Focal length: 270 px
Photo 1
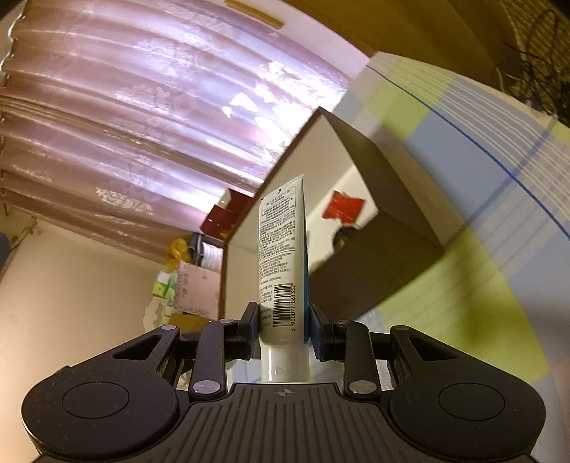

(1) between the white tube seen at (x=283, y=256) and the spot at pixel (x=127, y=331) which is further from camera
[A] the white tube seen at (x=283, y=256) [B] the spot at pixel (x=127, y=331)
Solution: [B] the spot at pixel (x=127, y=331)
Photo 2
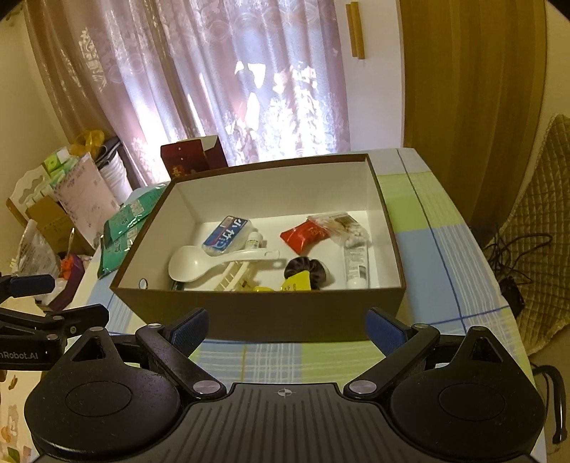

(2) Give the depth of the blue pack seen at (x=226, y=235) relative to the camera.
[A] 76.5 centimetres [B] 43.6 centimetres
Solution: [B] 43.6 centimetres
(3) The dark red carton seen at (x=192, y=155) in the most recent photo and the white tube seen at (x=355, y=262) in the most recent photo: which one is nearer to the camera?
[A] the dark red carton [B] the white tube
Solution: [B] the white tube
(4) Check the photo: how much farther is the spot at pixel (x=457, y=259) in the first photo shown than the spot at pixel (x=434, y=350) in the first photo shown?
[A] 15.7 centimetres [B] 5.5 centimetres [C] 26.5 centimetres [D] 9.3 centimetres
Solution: [A] 15.7 centimetres
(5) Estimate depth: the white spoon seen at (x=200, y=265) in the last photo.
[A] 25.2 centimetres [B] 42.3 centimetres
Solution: [B] 42.3 centimetres
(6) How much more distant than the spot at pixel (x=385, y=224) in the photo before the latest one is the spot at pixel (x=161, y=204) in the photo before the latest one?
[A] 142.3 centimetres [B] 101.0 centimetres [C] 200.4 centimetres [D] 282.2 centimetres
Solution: [A] 142.3 centimetres
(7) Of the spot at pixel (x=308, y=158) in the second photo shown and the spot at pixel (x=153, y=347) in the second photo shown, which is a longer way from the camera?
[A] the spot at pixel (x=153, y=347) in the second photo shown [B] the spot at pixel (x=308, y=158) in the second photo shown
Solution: [B] the spot at pixel (x=308, y=158) in the second photo shown
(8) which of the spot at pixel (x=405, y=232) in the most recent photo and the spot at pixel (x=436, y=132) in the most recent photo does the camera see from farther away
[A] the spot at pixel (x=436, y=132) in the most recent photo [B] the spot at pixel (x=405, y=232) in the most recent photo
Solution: [A] the spot at pixel (x=436, y=132) in the most recent photo
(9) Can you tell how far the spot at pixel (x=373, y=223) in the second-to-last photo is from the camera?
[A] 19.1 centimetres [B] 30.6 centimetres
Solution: [A] 19.1 centimetres
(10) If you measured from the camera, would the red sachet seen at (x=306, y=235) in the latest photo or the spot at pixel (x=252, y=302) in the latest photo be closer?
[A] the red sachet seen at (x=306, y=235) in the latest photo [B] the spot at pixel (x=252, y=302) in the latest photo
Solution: [B] the spot at pixel (x=252, y=302) in the latest photo
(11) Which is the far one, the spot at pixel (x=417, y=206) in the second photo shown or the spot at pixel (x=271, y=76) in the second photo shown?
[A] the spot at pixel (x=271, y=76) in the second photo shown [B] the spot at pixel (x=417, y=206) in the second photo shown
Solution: [A] the spot at pixel (x=271, y=76) in the second photo shown
